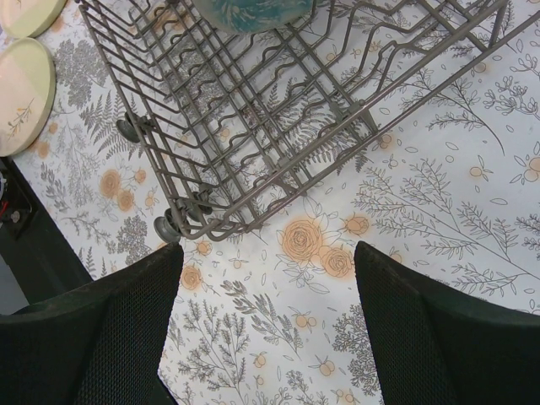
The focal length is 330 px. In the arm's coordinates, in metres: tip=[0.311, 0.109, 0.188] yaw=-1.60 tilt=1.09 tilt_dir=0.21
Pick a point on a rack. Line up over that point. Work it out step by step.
Rack: pixel (242, 120)
Where the gripper would land: (349, 254)
Gap right in the image: about -0.109 m
Gap up in the image: about 0.147 m
Image right, in the arm's axes = (cos(yaw), sin(yaw)) = (cos(-1.60), sin(-1.60)) = (-0.029, -1.000)
Image up, in the arm's axes = (-sin(yaw), cos(yaw)) = (1.000, -0.029)
Move = gap right * image right + gap up * image up = -0.109 * (-0.029, -1.000) + 0.147 * (1.000, -0.029) = (0.150, 0.105) m
Target = tip + move = (0.311, 0.109) + (0.150, 0.105) = (0.461, 0.214) m
Length of the move = sqrt(0.150^2 + 0.105^2) = 0.183 m
Lined up to begin with (within 0.02 m)? 0.183 >= 0.02, so no
